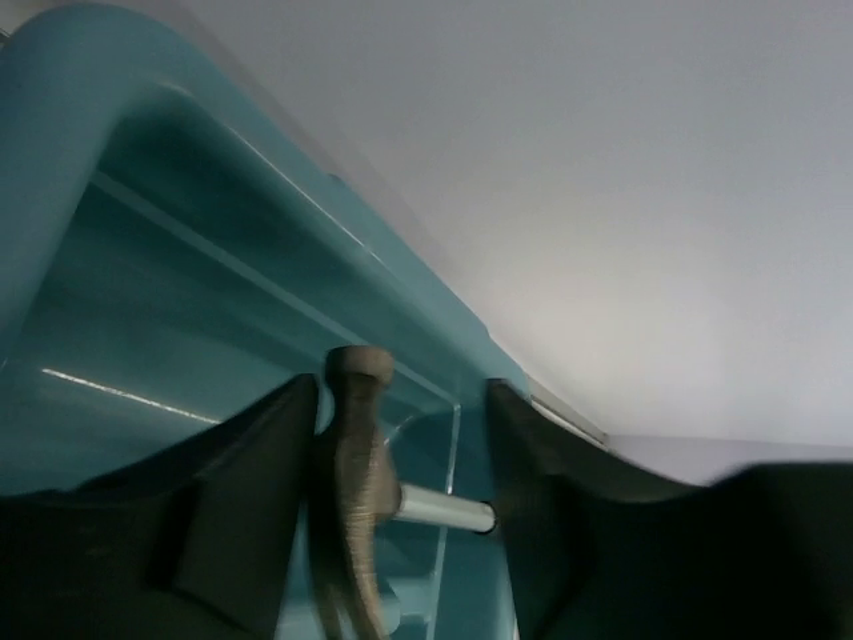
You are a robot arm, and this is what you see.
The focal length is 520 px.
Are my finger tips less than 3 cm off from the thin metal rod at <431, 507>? no
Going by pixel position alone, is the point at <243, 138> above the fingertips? yes
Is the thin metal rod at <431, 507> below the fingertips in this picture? yes
